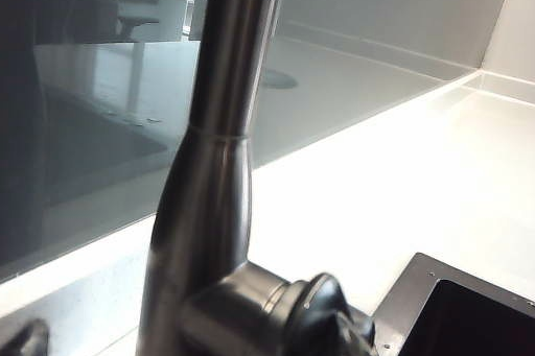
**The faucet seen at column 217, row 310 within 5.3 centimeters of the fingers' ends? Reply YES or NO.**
NO

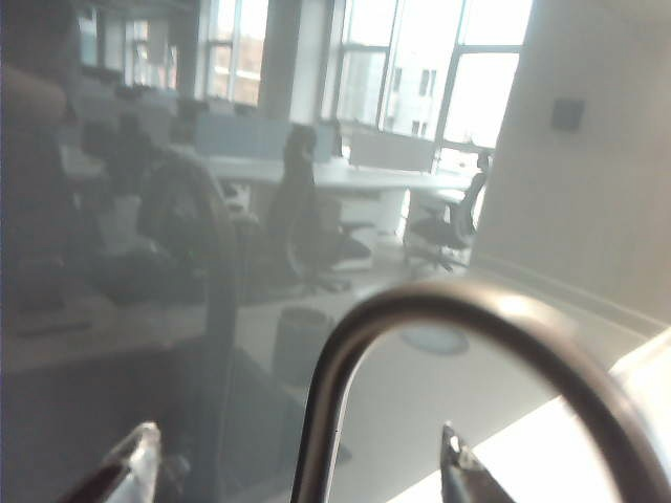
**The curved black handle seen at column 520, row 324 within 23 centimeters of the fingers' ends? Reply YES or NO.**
YES

